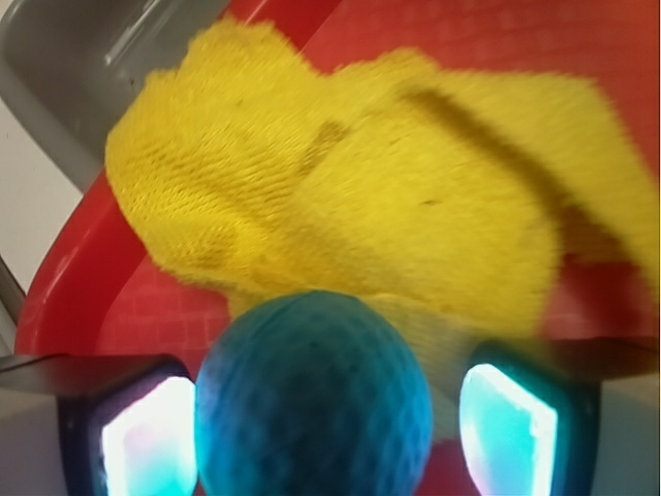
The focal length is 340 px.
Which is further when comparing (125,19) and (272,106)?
(125,19)

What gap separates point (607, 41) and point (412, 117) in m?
0.065

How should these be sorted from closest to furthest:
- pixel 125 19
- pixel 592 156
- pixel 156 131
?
pixel 592 156, pixel 156 131, pixel 125 19

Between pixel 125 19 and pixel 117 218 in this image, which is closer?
pixel 117 218

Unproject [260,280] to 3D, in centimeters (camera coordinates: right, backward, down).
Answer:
(-1.3, -8.1, 0.7)

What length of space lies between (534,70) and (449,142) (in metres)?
0.041

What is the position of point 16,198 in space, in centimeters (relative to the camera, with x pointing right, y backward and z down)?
(-12.0, -12.7, -2.2)

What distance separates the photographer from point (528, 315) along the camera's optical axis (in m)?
0.064

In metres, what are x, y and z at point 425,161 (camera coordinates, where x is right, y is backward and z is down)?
(0.023, -0.069, -0.019)

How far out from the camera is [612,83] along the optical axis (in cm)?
7.8

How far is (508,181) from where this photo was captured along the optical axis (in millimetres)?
64

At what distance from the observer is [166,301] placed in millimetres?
98

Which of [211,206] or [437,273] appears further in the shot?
[211,206]

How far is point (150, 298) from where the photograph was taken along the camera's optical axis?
99 mm

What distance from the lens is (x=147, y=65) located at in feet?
0.579

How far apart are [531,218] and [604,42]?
2.48 inches

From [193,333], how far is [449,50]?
10.5cm

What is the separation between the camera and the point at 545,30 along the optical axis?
83 millimetres

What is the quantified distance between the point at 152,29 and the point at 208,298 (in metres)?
0.170

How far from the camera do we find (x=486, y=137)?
0.065 metres

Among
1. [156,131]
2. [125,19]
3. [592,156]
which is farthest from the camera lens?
[125,19]

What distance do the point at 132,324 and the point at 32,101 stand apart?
114mm

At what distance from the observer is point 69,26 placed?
170 mm
